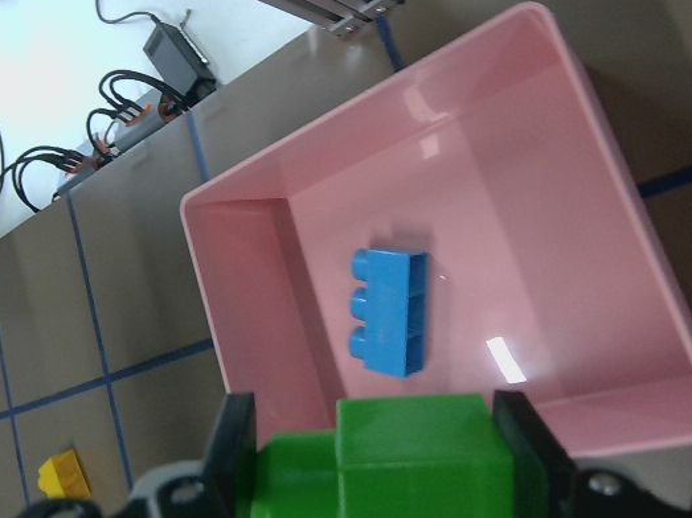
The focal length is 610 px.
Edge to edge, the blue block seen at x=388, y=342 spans 58 millimeters.
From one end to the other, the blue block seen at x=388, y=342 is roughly 94 millimeters.
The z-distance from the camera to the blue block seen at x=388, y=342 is 467 millimeters.
